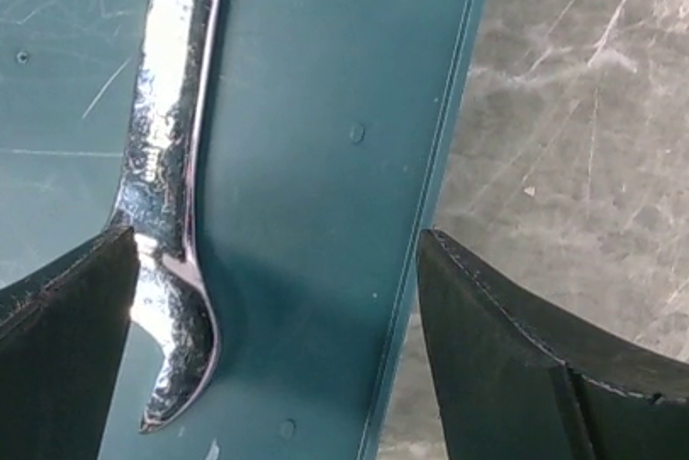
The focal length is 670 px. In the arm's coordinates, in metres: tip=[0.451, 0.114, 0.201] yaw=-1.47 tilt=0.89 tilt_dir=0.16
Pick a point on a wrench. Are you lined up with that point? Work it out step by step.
Wrench: pixel (156, 189)
Spot straight below the gripper: (284, 233)
Gap right in the picture ~ -0.033 m
Gap up in the picture ~ 0.011 m
Picture right, in the arm's axes = (cos(yaw), sin(yaw)) = (cos(-1.47), sin(-1.47)) = (0.101, -0.995)
Picture up, in the arm's axes = (-sin(yaw), cos(yaw)) = (0.995, 0.101)
Move = gap right * picture right + gap up * picture up = -0.033 * (0.101, -0.995) + 0.011 * (0.995, 0.101) = (0.008, 0.034) m
New position = tip + move = (0.451, 0.114) + (0.008, 0.034) = (0.459, 0.148) m
Distance to move = sqrt(0.008**2 + 0.034**2) = 0.035 m
Lined up (within 0.02 m)? 0.035 >= 0.02, so no
